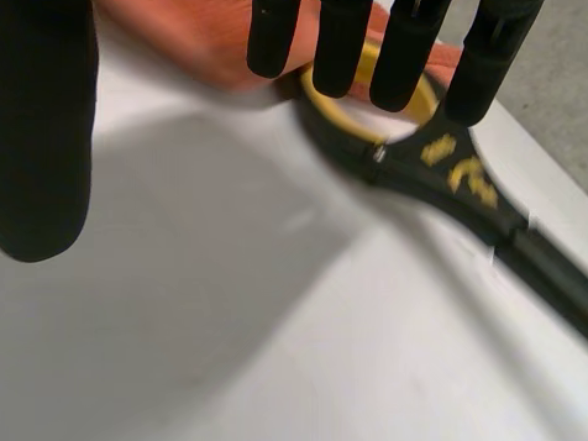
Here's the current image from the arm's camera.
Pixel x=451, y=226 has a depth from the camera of 0.283 meters.
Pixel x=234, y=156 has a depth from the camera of 0.198 meters.
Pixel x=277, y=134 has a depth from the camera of 0.228 meters.
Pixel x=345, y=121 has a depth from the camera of 0.247 meters.
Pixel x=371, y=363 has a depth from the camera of 0.178 meters.
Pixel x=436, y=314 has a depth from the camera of 0.223 meters.
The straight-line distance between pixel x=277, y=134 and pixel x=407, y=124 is 0.142 meters.
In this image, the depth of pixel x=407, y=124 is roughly 0.338 meters.
